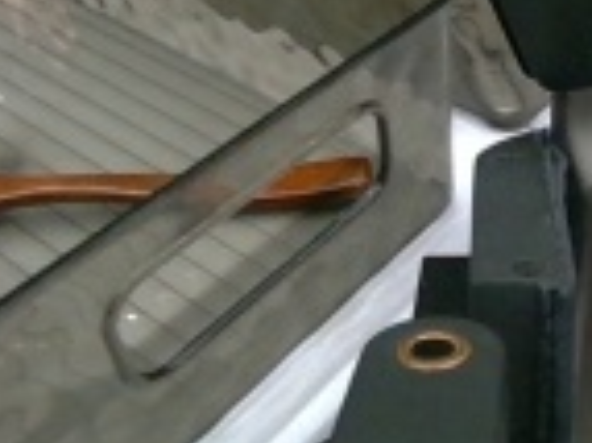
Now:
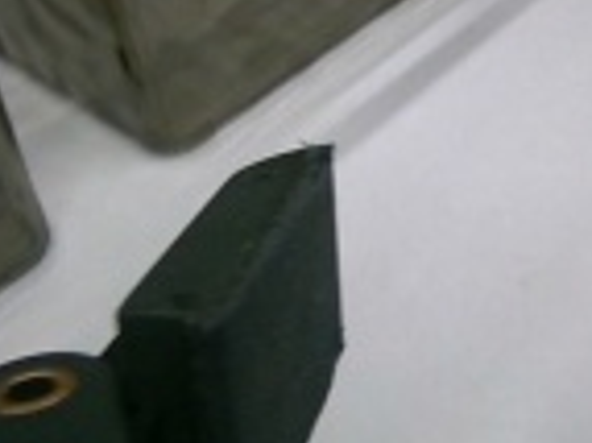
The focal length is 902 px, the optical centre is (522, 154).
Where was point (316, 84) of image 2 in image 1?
out of view
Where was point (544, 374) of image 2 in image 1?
out of view
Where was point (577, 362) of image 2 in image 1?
out of view
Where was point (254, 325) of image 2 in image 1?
on the gripper
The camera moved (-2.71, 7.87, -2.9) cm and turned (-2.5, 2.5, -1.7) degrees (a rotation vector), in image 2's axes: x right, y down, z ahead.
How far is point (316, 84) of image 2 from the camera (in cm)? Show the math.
Same point in image 1: out of view, so can't triangulate
Depth by eye ≈ 24.7 cm
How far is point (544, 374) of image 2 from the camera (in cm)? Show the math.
Same point in image 1: out of view, so can't triangulate
Depth by eye ≈ 18.8 cm
